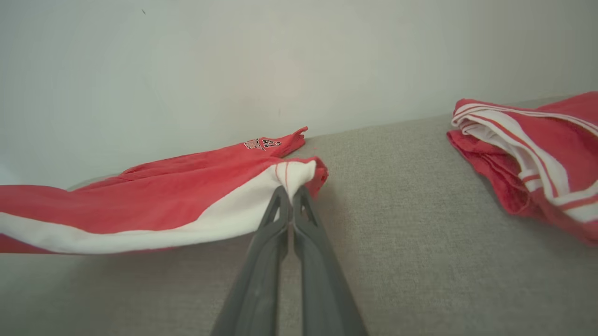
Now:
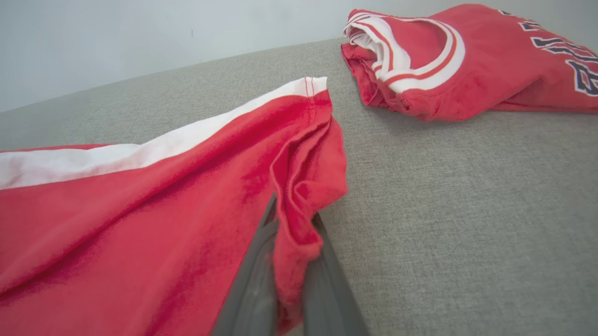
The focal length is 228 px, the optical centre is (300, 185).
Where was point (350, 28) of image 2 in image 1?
[463, 119]
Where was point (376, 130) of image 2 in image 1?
[530, 246]
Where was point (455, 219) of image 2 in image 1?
out of view
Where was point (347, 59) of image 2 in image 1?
[463, 150]
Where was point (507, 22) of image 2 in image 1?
out of view
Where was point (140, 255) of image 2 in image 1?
out of view
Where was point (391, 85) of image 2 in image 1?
[568, 211]
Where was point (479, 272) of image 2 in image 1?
out of view
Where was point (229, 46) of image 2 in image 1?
[311, 121]
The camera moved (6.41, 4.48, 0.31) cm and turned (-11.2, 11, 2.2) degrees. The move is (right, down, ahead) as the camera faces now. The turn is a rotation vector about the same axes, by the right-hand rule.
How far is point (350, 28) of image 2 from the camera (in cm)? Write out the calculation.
Same point in image 1: (463, 119)
Lens distortion: small
Without the rotation = (463, 119) rotated by (11.2, -11, -2.2) degrees = (410, 72)
Disparity in x = 410 − 350 = 60 px
Pixels from centre = 410 − 300 = 110 px
Depth = (focal length × move right − pixels from centre × move ahead) ÷ disparity = (228 × 6.41 − 110 × 0.31) ÷ 60 = (1461.48 − 34.1) ÷ 60 = 1427.38 ÷ 60 = 23.8 cm
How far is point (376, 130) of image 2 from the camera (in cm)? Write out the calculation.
Same point in image 1: (530, 246)
Lens distortion: too large to triangulate
Depth by eye ≈ 16.9 cm
